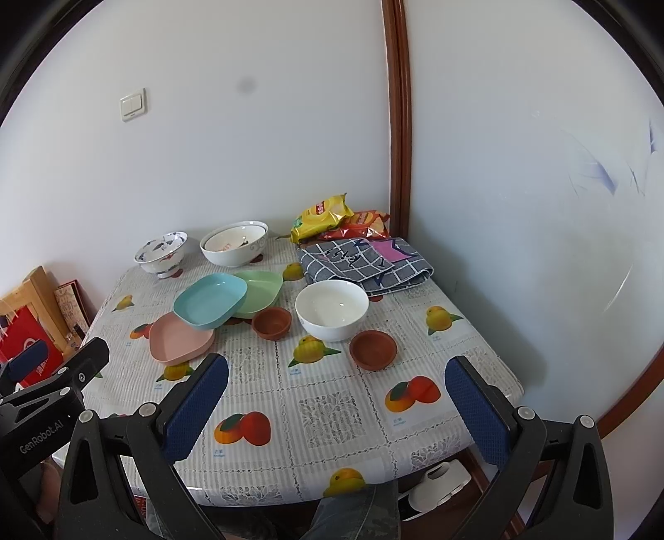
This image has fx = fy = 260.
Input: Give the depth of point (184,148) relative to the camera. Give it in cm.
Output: About 57.0 centimeters.
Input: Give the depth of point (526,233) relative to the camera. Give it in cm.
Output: About 39.1 centimeters.
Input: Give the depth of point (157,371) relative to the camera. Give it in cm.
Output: About 36.1 centimeters.
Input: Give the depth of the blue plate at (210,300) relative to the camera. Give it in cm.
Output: About 46.9 centimeters.
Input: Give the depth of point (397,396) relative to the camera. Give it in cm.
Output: About 33.6 centimeters.
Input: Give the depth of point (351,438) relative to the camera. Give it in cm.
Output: About 28.5 centimeters.
